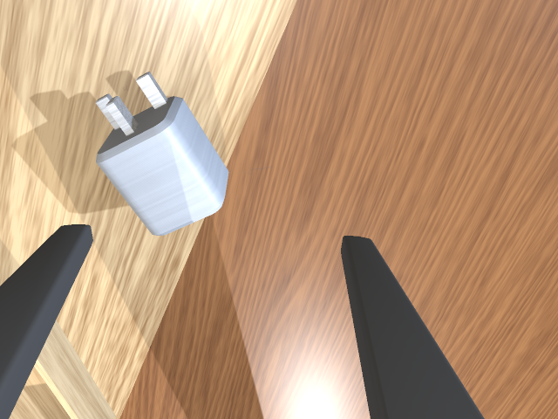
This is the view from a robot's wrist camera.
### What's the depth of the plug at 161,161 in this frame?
8.2 inches

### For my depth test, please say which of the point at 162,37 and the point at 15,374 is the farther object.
the point at 162,37

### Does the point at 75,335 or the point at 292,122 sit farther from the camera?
the point at 75,335

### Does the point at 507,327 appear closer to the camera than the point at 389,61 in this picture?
nope

